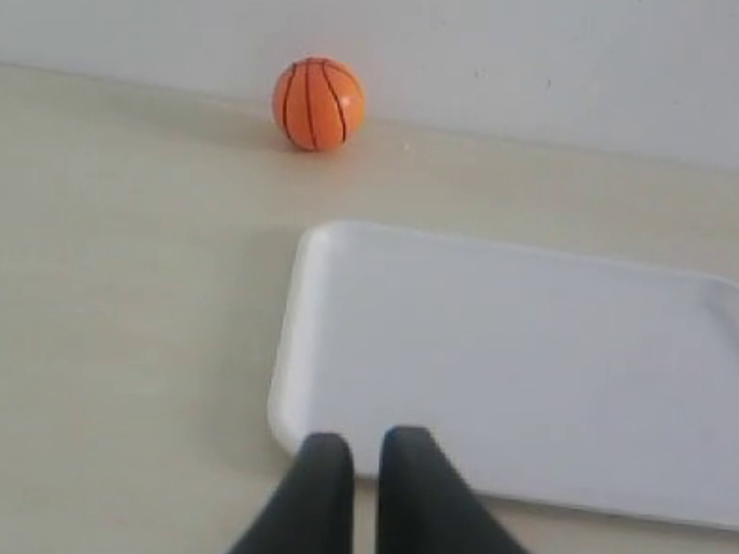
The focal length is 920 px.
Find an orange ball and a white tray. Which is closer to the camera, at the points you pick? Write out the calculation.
Orange ball: pixel (317, 97), depth: about 58.6 cm
White tray: pixel (577, 381), depth: about 44.8 cm
Comparison: 44.8 < 58.6
Answer: white tray
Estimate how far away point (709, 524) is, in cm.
38.0
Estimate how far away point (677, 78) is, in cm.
65.1
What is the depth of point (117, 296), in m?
0.452
